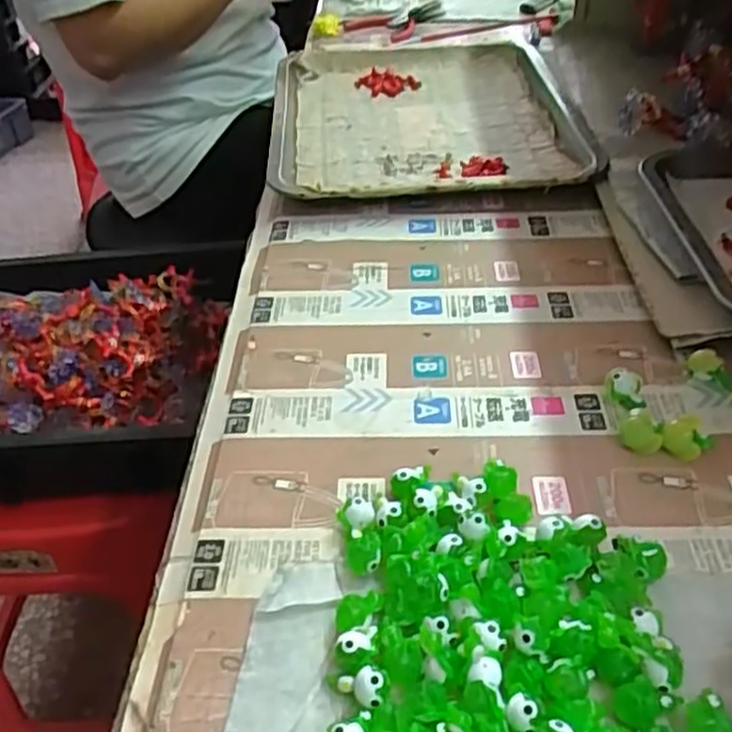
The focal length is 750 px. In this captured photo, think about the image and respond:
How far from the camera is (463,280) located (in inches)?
19.56

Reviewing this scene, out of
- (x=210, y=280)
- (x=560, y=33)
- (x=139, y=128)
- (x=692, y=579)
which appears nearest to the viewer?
(x=692, y=579)

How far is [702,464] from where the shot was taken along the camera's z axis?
1.210 feet

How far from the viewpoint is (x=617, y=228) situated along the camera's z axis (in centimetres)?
51.9

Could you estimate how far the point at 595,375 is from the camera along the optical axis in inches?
16.74

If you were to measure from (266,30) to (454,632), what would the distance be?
981 millimetres

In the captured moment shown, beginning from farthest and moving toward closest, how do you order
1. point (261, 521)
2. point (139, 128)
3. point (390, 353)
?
point (139, 128), point (390, 353), point (261, 521)

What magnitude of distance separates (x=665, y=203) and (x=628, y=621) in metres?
0.307

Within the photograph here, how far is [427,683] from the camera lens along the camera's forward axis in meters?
0.281

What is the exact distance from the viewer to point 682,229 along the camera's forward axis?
0.468 metres

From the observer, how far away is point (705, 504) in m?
0.354

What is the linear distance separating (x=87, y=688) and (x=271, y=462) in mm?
902

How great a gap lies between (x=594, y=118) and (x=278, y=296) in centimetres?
33.1

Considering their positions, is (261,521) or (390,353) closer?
(261,521)

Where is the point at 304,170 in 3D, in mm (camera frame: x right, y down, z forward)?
(-51, -160, 617)

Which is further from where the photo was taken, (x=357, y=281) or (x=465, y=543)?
(x=357, y=281)

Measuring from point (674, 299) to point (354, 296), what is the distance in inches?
7.75

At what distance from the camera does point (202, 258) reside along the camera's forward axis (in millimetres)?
886

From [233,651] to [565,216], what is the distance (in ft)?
1.280

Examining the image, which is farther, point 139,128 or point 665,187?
point 139,128

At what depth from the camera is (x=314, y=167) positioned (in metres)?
0.623

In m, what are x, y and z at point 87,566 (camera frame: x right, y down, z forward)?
(-0.267, 0.193, 0.721)

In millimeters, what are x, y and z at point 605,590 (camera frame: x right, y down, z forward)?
(98, 92, 308)
